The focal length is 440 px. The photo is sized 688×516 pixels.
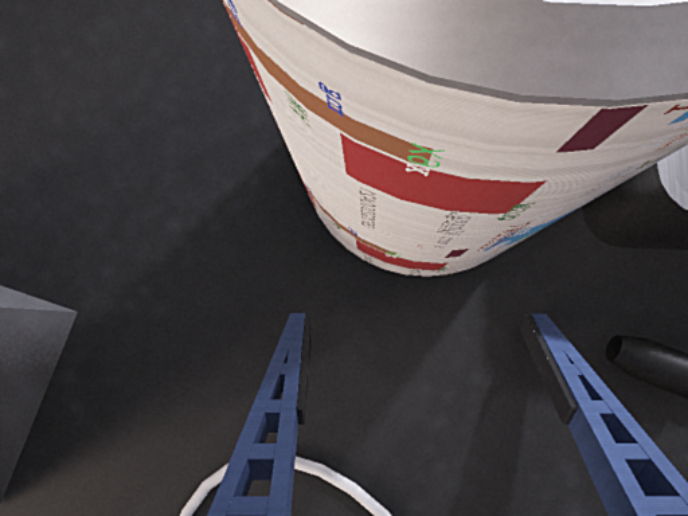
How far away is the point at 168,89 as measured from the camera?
15.0 cm

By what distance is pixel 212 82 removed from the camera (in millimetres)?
149

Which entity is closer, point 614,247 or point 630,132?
point 630,132

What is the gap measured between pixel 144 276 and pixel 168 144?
1.74 inches

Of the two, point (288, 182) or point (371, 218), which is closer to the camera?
point (371, 218)

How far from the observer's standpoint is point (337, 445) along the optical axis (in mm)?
128

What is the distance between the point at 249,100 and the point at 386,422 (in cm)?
11.2

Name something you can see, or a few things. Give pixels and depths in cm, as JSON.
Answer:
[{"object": "can", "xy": [465, 113], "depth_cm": 3.5}, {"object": "plug", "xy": [651, 363], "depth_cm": 11.6}]

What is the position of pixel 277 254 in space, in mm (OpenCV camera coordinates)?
(-21, -1, 139)

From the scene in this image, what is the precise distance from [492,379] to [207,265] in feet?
0.306

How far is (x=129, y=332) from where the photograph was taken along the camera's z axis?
0.450 ft

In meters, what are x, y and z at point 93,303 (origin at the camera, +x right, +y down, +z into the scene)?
(-0.079, 0.014, 0.139)

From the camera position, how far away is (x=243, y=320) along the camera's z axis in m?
0.136

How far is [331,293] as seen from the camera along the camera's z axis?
136 mm

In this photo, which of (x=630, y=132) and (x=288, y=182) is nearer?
(x=630, y=132)

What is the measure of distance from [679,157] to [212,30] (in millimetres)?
156

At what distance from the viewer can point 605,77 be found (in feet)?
0.097

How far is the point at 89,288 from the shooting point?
0.140 metres
